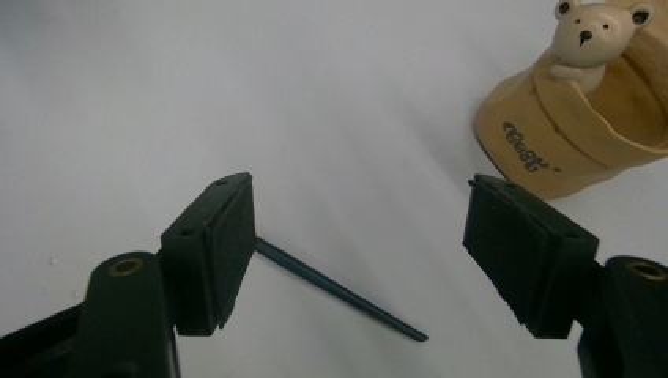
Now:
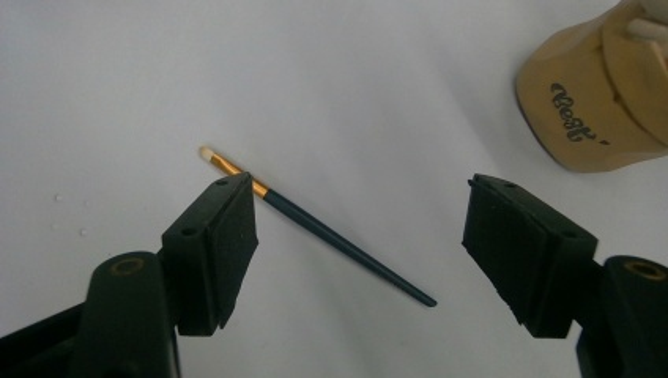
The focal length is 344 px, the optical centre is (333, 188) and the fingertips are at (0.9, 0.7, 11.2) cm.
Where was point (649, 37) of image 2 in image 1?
[568, 77]
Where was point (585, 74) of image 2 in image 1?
[527, 112]
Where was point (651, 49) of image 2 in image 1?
[572, 87]
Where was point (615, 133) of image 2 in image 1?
[563, 160]
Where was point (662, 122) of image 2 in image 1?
[598, 146]
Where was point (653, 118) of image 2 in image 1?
[589, 144]
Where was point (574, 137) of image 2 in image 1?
[531, 168]
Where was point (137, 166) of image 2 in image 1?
[131, 224]
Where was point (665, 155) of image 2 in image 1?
[611, 176]
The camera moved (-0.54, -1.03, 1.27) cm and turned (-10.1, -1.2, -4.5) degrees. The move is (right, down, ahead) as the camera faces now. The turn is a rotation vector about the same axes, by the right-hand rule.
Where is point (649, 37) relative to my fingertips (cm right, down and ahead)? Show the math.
Same point in image 1: (568, 77)
Lens distortion: small
Corrected for the turn = (568, 77) rotated by (10.1, 1.2, 4.5) degrees = (608, 24)
Shift in x = 608 - 649 = -41 px
Pixels from centre = 608 - 333 = 275 px
Depth = (focal length × move right - pixels from centre × move ahead) / shift = (344 × (-0.54) - 275 × 1.27) / (-41) = (-185.76 - 349.25) / (-41) = -535.01 / (-41) = 13.0 cm
Right of the camera = (x - centre x) × depth / focal length = (649 - 333) × 13.0 / 344 = 11.9 cm
Down from the camera = (y - centre y) × depth / focal length = (37 - 188) × 13.0 / 344 = -5.7 cm
Offset = (right, down, depth) - fingertips = (11.9, -5.7, 13.0) - (0.9, 0.7, 11.2) = (11.0, -6.4, 1.8) cm
Between the fingers? no
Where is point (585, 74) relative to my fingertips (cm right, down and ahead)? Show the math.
Same point in image 1: (527, 112)
Lens distortion: small
Corrected for the turn = (527, 112) rotated by (10.1, 1.2, 4.5) degrees = (556, 61)
Shift in x = 556 - 585 = -29 px
Pixels from centre = 556 - 333 = 223 px
Depth = (focal length × move right - pixels from centre × move ahead) / shift = (344 × (-0.54) - 223 × 1.27) / (-29) = (-185.76 - 283.21) / (-29) = -468.97 / (-29) = 16.2 cm
Right of the camera = (x - centre x) × depth / focal length = (585 - 333) × 16.2 / 344 = 11.9 cm
Down from the camera = (y - centre y) × depth / focal length = (74 - 188) × 16.2 / 344 = -5.4 cm
Offset = (right, down, depth) - fingertips = (11.9, -5.4, 16.2) - (0.9, 0.7, 11.2) = (11.0, -6.1, 5.0) cm
Between the fingers? no
